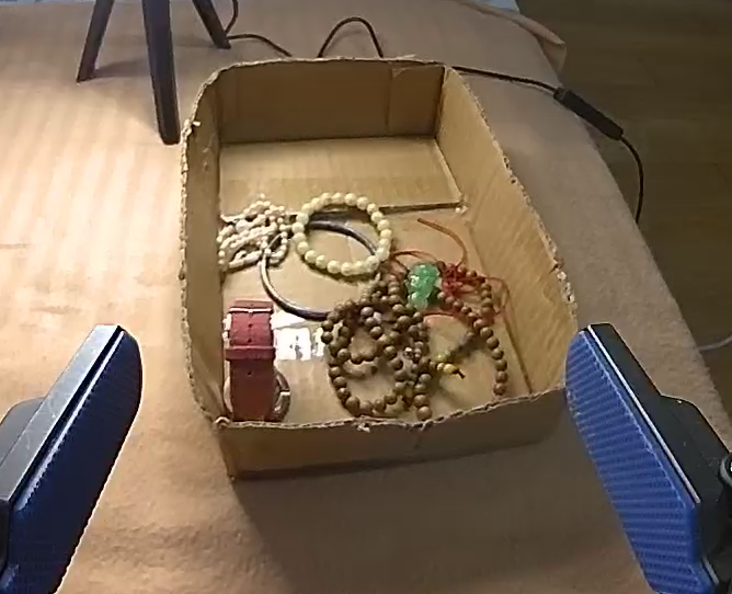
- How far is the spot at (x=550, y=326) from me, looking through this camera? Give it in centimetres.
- Maybe 32.2 centimetres.
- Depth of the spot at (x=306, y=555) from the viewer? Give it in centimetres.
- That's 28.8 centimetres.
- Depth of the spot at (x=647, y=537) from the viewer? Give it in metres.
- Estimated at 0.086 metres.
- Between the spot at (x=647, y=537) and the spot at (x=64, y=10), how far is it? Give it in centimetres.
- ~65.7 centimetres
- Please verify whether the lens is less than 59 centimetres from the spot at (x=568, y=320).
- Yep.
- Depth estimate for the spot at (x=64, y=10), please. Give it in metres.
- It's 0.564 metres away.
